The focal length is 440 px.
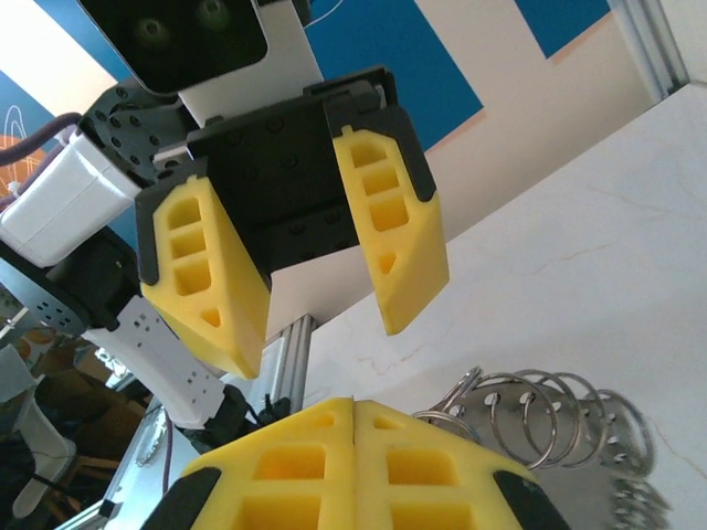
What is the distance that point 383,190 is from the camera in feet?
0.432

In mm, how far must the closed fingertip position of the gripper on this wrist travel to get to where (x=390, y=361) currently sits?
532

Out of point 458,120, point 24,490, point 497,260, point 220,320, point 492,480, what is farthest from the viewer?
point 24,490

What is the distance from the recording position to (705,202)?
447 mm

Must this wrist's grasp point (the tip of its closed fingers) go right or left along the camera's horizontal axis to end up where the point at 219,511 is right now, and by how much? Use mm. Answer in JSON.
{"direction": "left", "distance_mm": 18}

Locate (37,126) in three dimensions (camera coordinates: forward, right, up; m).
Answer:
(0.701, -0.513, 0.226)

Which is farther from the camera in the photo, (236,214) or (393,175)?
(236,214)

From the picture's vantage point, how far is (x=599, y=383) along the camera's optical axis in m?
0.390

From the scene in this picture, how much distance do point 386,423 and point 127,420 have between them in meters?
3.253

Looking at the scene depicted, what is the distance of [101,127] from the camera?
0.825 feet

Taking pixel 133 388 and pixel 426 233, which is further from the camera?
pixel 133 388

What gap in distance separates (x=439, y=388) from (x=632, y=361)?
0.678ft

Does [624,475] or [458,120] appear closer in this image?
[624,475]

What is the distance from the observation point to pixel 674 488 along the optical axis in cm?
30.3

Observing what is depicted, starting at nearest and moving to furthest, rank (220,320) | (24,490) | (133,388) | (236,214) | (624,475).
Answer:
(220,320), (236,214), (624,475), (133,388), (24,490)

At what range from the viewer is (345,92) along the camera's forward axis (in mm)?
151

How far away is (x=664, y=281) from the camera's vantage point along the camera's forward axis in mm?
417

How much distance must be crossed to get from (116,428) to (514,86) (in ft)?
10.033

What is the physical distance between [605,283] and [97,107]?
48.1 cm

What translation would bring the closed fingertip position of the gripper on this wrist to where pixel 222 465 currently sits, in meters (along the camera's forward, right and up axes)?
(-0.029, -0.021, 0.004)

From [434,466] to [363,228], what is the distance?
0.067 meters

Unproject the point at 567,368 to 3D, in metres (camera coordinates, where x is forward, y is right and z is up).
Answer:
(0.422, 0.212, -0.101)

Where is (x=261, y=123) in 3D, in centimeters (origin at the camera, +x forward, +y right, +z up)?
(15.2, -3.2, 5.0)

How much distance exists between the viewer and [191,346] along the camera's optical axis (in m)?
0.125

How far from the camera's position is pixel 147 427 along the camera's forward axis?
3.305ft

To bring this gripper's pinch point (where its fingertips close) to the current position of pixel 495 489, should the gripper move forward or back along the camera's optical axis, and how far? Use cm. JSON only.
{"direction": "back", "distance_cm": 3.5}

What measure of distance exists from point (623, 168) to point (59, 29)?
817 millimetres
